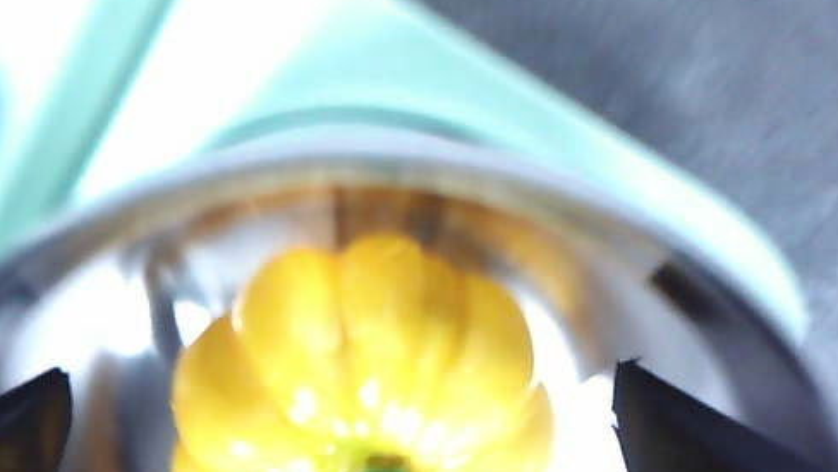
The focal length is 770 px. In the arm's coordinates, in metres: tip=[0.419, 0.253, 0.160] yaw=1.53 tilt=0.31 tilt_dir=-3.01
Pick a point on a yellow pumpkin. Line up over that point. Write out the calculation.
Yellow pumpkin: at (363, 423)
Where the gripper would land: (351, 367)
Offset right in the picture: about 0.002 m
Offset up in the picture: about -0.010 m
Picture right, in the arm's axes = (cos(yaw), sin(yaw)) = (cos(1.53), sin(1.53)) = (0.041, 0.999)
Picture up, in the arm's axes = (-sin(yaw), cos(yaw)) = (-0.999, 0.041)
Move = offset right * picture right + offset up * picture up = 0.002 * (0.041, 0.999) + (-0.010) * (-0.999, 0.041) = (0.010, 0.002) m
Goal = tip + move = (0.419, 0.253) + (0.010, 0.002) = (0.429, 0.255) m
Distance to move = sqrt(0.010^2 + 0.002^2) = 0.010 m
Lined up to begin with (within 0.02 m)? 0.010 < 0.02, so yes
